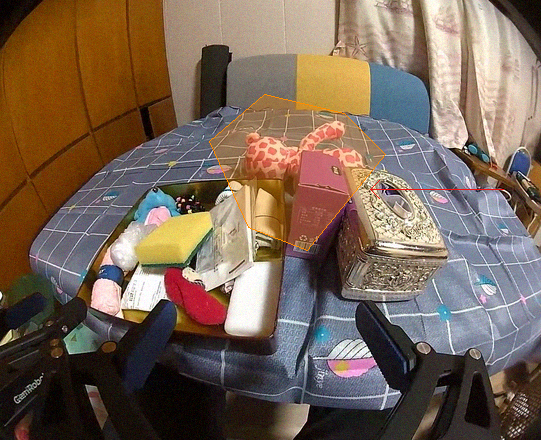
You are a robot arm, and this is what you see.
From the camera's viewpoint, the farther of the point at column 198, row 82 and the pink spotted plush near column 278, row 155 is the point at column 198, row 82.
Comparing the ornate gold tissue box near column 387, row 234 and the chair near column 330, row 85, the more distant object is the chair.
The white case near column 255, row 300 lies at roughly twenty-three centimetres from the camera.
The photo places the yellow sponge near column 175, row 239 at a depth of twenty-two centimetres.
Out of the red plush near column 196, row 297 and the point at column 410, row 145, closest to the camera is the red plush near column 196, row 297.
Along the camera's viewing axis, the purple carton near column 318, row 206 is twenty-four centimetres out.
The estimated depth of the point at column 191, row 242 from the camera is twenty-four centimetres.
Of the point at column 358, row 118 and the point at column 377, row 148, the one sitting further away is the point at column 358, row 118.
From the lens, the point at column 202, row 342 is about eighteen centimetres away.
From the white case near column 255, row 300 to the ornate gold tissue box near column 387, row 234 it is sixteen centimetres.
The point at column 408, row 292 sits twenty-two centimetres from the camera.
